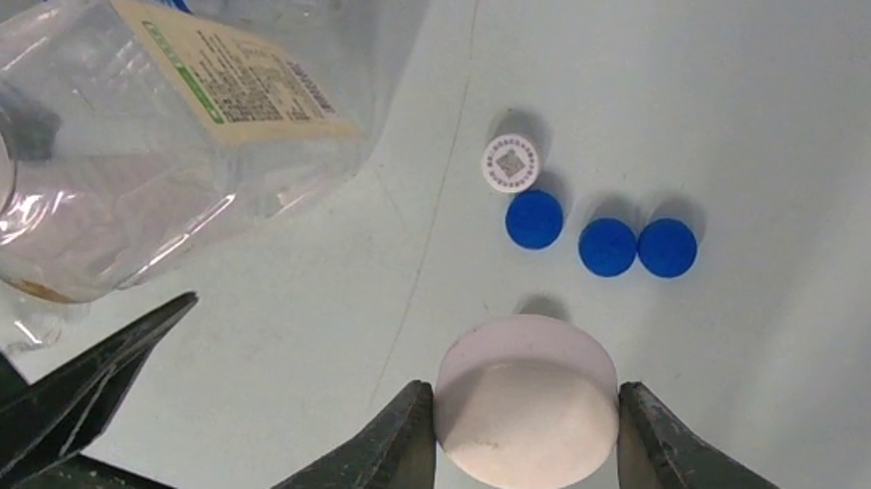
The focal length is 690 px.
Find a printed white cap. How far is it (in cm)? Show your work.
Pixel: (514, 162)
Edge pixels: (510, 133), (510, 193)
Apparent size = 193 - 133 = 60 px
Actual size ≈ 2.9 cm
Depth = focal length × actual size / apparent size = 690 × 2.9 / 60 = 33.4 cm
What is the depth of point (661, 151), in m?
0.354
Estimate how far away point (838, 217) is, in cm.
35.7
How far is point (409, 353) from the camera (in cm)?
38.6
